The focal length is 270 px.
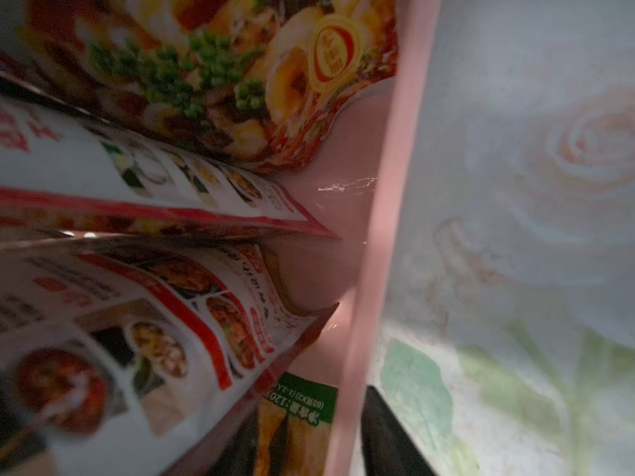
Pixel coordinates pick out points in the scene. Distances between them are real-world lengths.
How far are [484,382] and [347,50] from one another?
142 millimetres

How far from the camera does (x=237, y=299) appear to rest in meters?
0.11

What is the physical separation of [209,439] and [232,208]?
70 millimetres

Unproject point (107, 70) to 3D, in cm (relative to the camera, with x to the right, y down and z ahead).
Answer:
(-6.1, -4.5, 7.5)

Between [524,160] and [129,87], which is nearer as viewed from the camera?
[129,87]

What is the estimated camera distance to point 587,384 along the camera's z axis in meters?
0.11

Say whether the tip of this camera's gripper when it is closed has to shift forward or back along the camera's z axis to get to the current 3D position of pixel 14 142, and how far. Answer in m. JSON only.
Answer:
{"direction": "back", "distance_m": 0.044}

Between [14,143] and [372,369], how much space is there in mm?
154

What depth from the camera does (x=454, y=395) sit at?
126 mm

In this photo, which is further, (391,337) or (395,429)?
(391,337)

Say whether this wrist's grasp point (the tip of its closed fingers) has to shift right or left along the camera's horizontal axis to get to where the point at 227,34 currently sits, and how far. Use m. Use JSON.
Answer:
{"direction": "left", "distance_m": 0.021}

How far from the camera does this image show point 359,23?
9.8cm

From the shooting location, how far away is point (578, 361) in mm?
110

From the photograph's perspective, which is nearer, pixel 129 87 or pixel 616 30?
pixel 129 87

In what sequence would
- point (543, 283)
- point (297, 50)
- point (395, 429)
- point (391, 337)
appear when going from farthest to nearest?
point (391, 337), point (543, 283), point (297, 50), point (395, 429)

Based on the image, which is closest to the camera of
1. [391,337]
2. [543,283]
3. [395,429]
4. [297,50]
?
[395,429]

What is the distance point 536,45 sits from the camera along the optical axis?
0.12 m

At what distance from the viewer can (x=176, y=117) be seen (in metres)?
0.09

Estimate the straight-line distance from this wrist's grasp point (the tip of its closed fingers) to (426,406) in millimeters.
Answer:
72

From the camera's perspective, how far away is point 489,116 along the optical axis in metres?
0.12

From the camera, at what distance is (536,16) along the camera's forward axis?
0.12m

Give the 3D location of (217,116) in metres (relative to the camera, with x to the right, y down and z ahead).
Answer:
(-0.037, -0.042, 0.099)

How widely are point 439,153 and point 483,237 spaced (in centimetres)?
4.1

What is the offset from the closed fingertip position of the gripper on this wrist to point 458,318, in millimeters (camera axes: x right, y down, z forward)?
(69, -19, 33)

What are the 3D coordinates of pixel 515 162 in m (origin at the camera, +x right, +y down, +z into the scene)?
(0.083, -0.030, 0.120)

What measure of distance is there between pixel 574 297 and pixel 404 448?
0.317 ft

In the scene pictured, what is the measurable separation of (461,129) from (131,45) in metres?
0.13
